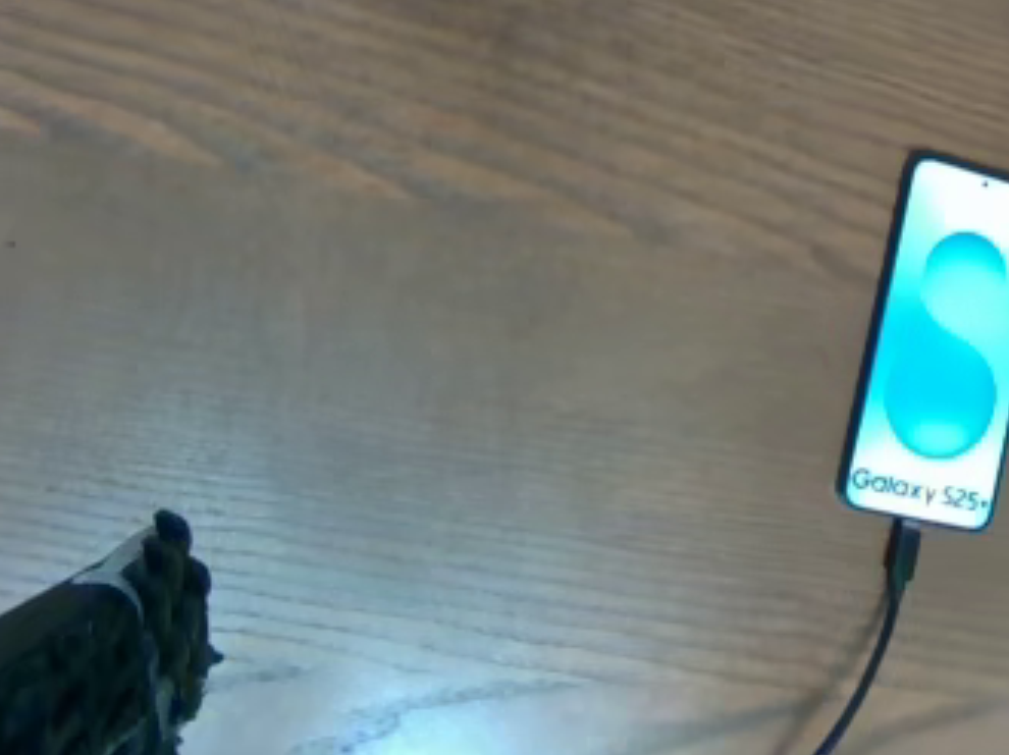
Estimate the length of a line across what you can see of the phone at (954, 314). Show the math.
Physical span ≈ 15.8 cm
Edges: (911, 517), (985, 170)
Apparent span = √((985 − 911)² + (517 − 170)²) = 355 px
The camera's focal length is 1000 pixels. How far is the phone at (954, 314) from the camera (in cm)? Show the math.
Distance = focal length × physical span / apparent span = 1000 × 15.8 / 355 = 44.5 cm
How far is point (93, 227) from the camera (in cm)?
35.7
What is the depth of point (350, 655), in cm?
37.8
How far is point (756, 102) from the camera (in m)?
0.426
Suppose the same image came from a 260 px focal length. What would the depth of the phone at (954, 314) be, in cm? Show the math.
Distance = focal length × physical span / apparent span = 260 × 15.8 / 355 = 11.6 cm
